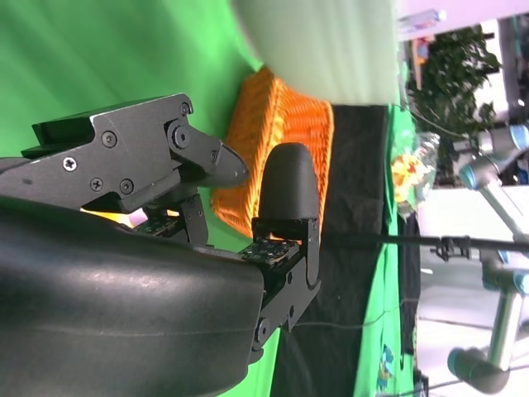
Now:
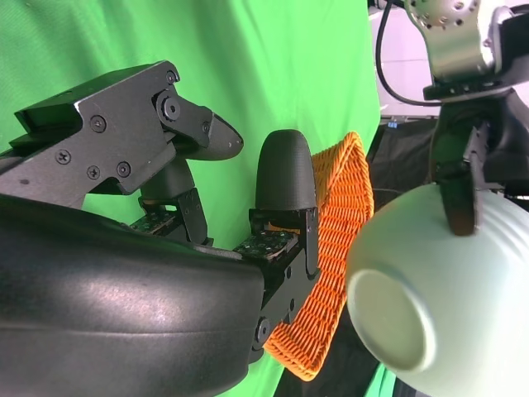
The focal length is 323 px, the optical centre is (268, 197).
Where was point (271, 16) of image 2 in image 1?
out of view
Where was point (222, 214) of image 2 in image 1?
hidden
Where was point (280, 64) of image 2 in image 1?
out of view
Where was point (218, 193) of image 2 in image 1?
hidden
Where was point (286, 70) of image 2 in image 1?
out of view
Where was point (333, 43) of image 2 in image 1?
out of view
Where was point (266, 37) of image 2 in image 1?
out of view
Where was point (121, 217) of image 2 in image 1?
hidden
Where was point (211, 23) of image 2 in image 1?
out of view
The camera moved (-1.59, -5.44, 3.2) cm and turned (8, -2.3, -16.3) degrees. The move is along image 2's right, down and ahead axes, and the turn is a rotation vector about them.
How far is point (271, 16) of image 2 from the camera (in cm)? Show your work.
In image 1: out of view, so can't triangulate
Depth by eye ≈ 37.8 cm
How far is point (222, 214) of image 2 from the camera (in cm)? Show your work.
In image 1: hidden, so can't triangulate
Depth by eye ≈ 34.6 cm
